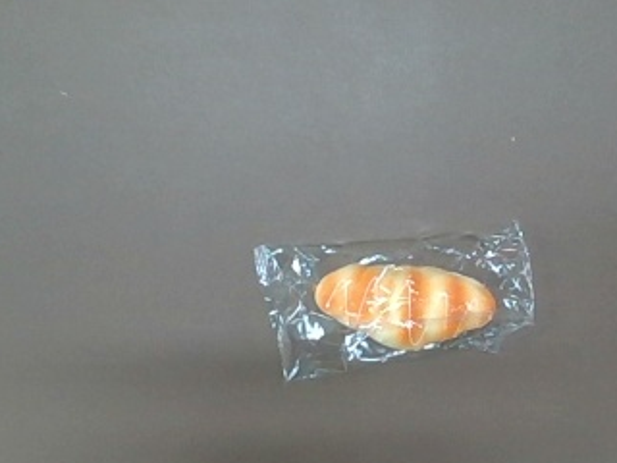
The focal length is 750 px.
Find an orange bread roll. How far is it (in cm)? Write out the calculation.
Pixel: (409, 307)
Opposite edges: (318, 303), (493, 312)
Size in the image = sqrt((493 - 318)^2 + (312 - 303)^2) = 175 px
Actual size ≈ 12.5 cm
Depth = focal length * actual size / size in the image = 750 * 12.5 / 175 = 53.6 cm
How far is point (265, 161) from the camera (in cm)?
53.5
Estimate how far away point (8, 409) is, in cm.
55.7
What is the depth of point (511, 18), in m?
0.524
